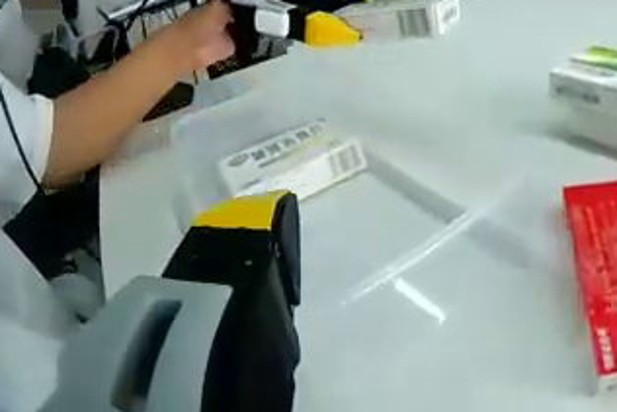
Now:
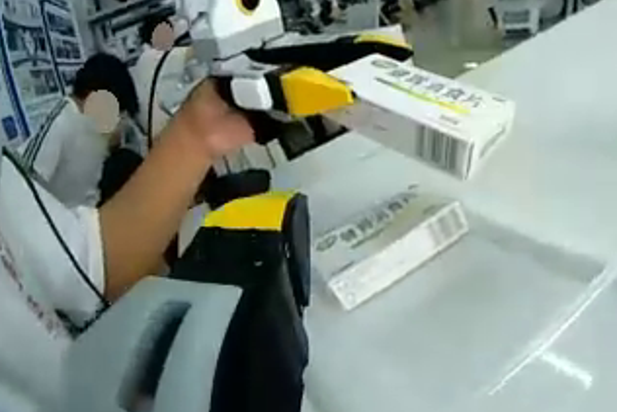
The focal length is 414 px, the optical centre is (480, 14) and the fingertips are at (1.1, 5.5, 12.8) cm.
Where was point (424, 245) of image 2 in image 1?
[324, 173]
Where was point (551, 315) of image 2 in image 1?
[410, 247]
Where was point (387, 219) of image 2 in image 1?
[294, 145]
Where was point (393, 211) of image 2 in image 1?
[300, 139]
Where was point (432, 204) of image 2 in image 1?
[336, 138]
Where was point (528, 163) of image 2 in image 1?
[426, 114]
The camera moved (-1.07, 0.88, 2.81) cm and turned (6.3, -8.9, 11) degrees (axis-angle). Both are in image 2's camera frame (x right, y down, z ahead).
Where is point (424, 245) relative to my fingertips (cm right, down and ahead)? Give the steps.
Match in image 1: (324, 173)
Lens distortion: too large to triangulate
Depth by eye ≈ 25.9 cm
Right of the camera ≈ -4.0 cm
Down from the camera ≈ 16.4 cm
Offset = (right, down, depth) − fingertips = (-4.0, 16.4, 25.9) − (1.1, 5.5, 12.8) = (-5.1, 10.9, 13.1) cm
Between the fingers? no
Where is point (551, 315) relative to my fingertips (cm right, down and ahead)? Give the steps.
Match in image 1: (410, 247)
Lens distortion: too large to triangulate
Depth by eye ≈ 18.5 cm
Right of the camera ≈ 4.0 cm
Down from the camera ≈ 17.0 cm
Offset = (right, down, depth) − fingertips = (4.0, 17.0, 18.5) − (1.1, 5.5, 12.8) = (2.9, 11.5, 5.7) cm
Between the fingers? no
